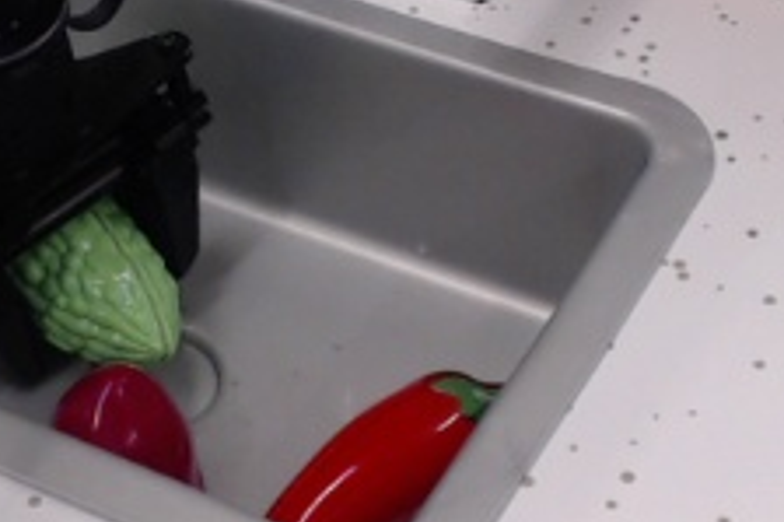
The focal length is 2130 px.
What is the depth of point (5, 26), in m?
0.505
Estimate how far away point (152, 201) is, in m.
0.585
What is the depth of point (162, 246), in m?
0.601
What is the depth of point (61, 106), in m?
0.534
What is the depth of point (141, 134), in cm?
57.2
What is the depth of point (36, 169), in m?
0.540
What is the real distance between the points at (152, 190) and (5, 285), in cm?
5.4
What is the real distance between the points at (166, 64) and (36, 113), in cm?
4.7
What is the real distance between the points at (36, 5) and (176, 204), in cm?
9.1
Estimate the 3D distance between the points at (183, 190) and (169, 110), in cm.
2.3
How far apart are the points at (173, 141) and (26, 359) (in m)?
0.070
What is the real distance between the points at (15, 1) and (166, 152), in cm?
7.9
